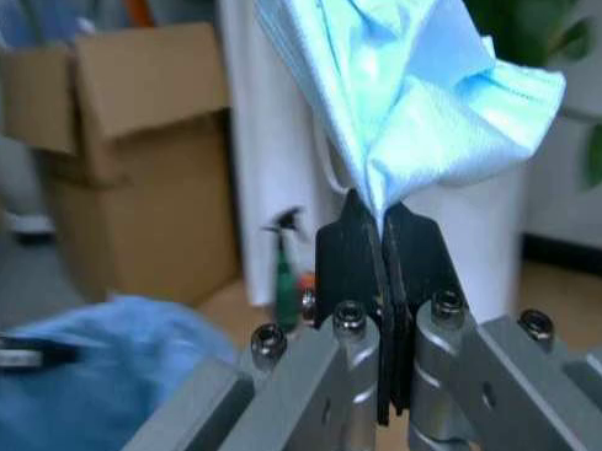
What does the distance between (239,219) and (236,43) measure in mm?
403

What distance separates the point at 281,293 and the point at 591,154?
2.159 ft

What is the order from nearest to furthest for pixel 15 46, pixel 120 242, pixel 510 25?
pixel 510 25
pixel 120 242
pixel 15 46

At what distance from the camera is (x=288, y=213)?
932mm

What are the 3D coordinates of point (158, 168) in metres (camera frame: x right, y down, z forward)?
(-0.352, -0.106, 1.002)

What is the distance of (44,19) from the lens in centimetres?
123.5

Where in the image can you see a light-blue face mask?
[399,80]

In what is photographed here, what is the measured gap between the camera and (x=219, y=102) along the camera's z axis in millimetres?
1021

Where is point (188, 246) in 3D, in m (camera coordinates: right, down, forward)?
(-0.302, 0.042, 1.098)

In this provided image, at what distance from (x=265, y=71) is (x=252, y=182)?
20.9cm

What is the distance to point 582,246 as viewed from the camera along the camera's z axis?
1.010 metres

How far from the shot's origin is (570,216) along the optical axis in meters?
1.021

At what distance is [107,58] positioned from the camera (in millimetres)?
870

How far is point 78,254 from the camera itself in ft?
3.810

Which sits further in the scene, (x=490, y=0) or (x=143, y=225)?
(x=143, y=225)

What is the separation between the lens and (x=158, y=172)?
100.4cm

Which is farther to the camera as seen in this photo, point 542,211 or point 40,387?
point 542,211

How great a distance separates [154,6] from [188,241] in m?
0.556
